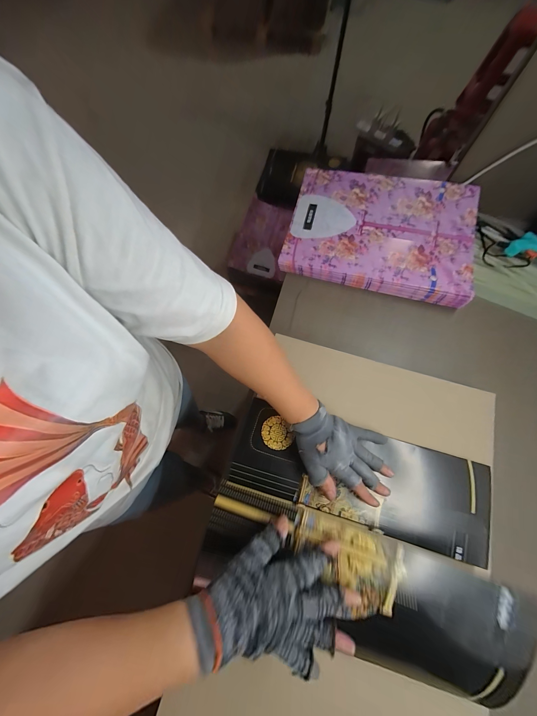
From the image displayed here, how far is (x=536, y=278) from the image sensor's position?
571 mm

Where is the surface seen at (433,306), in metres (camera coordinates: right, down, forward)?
(0.357, -0.110, 0.560)

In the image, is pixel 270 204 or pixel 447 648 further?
pixel 270 204

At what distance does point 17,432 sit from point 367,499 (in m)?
0.412

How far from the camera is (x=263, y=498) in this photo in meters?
0.344

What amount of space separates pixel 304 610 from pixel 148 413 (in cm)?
30.9

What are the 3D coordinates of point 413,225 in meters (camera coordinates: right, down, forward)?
(0.323, -0.295, 0.576)

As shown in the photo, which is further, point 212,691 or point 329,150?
point 329,150

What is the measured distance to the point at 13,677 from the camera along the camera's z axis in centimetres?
20.5

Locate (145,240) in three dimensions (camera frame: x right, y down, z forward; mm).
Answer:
(-97, -92, 205)

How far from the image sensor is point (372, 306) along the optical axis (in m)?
0.559

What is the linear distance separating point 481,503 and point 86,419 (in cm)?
52.7

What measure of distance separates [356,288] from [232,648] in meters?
0.584

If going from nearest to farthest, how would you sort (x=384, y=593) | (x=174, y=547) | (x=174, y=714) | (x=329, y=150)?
(x=384, y=593) < (x=174, y=714) < (x=174, y=547) < (x=329, y=150)

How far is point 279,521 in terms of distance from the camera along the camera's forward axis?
1.044 ft

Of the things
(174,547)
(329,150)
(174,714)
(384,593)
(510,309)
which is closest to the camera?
(384,593)

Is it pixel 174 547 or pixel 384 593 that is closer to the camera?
pixel 384 593

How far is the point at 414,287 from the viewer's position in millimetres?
528

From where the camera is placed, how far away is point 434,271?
53.1 cm

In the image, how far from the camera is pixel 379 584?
30.9cm

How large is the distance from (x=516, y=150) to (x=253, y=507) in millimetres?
805

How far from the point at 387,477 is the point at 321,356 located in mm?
222

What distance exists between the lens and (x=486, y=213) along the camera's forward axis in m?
0.638
